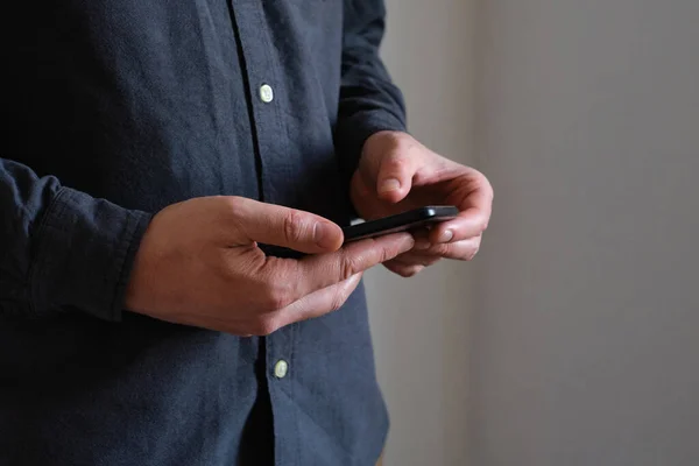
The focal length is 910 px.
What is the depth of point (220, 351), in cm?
84.2
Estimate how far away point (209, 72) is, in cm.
83.6
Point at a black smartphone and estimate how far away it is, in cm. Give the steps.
Pixel: (401, 221)
Opposite edges: (345, 234), (458, 209)
Span in pixels = √((458 - 345)² + (234 - 209)²) = 116 px
Physical span ≈ 9.5 cm
Distance = focal length × physical span / span in pixels = 910 × 9.5 / 116 = 74.5 cm
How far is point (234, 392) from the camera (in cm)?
85.3
